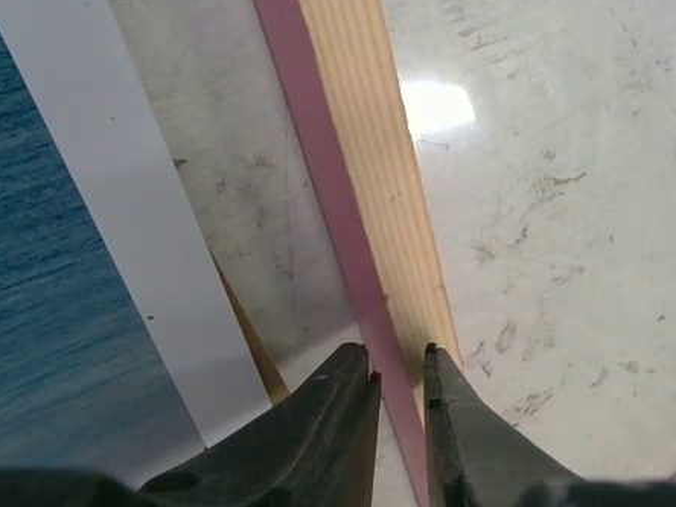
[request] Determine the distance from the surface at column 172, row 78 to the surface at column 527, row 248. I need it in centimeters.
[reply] The distance from the surface at column 172, row 78 to the surface at column 527, row 248 is 10.7 cm.
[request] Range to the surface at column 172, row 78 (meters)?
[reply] The surface at column 172, row 78 has a depth from the camera of 0.126 m.
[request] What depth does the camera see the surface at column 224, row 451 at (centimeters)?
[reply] In this image, the depth of the surface at column 224, row 451 is roughly 8.7 cm.
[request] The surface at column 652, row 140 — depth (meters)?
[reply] Looking through the camera, the surface at column 652, row 140 is about 0.193 m away.
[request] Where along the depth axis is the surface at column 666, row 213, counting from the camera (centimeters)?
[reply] The surface at column 666, row 213 lies at roughly 20.9 cm from the camera.
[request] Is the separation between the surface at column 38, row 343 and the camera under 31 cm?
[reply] Yes
